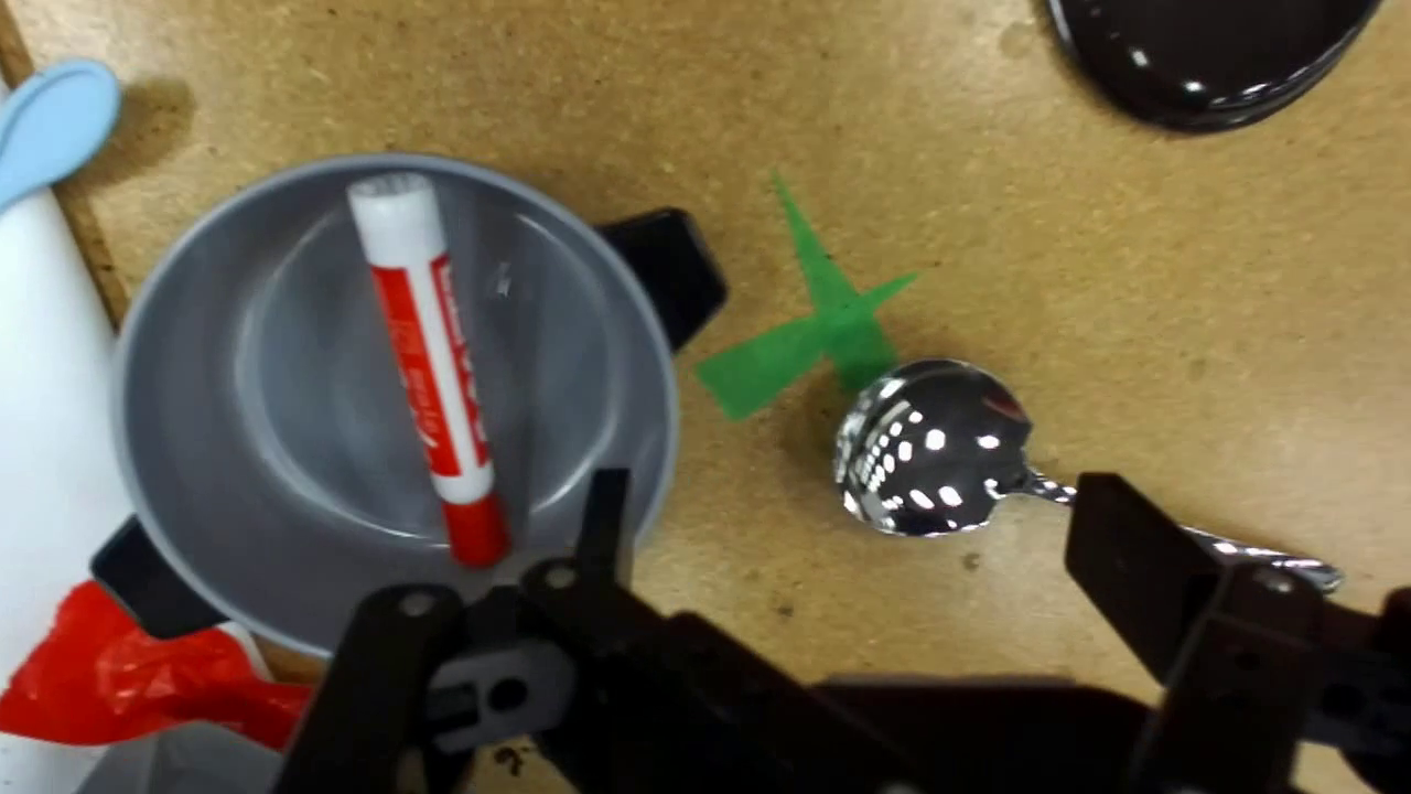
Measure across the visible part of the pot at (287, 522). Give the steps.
Real size ~ 12.3 cm
Opposite edges: (115, 375), (677, 441)
Size in pixels = sqrt((677 - 115)**2 + (441 - 375)**2) = 566 px
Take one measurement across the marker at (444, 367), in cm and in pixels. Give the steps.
Real size ~ 1.7 cm
Opposite edges: (402, 378), (470, 362)
Size in pixels = sqrt((470 - 402)**2 + (378 - 362)**2) = 70 px
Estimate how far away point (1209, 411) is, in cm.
29.9
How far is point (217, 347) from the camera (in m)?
0.208
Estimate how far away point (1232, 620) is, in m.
0.099
